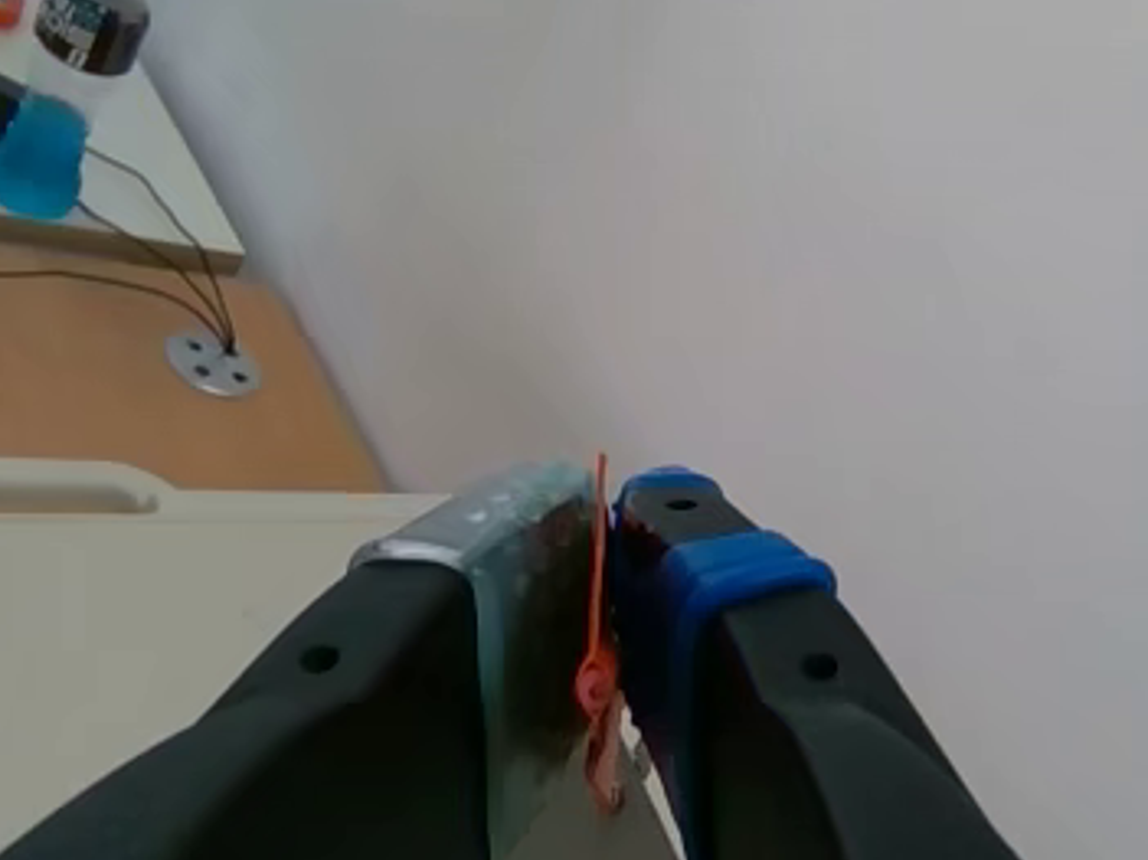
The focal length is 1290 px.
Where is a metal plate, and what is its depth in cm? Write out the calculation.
Position in the image: (201, 361)
Edges: (167, 344), (256, 384)
Apparent size = √((256 - 167)² + (384 - 344)²) = 98 px
Actual size ≈ 7.1 cm
Depth = focal length × actual size / apparent size = 1290 × 7.1 / 98 = 93.5 cm
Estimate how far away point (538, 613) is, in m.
0.11
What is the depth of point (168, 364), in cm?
94.8
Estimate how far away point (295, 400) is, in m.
1.01
